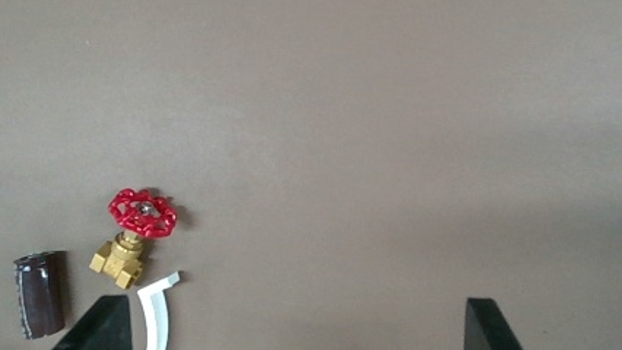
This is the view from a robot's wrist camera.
Is the dark brown cylindrical capacitor seen at <38, 276> less than 20 centimeters away from the gripper tips or not? True or false? Answer: False
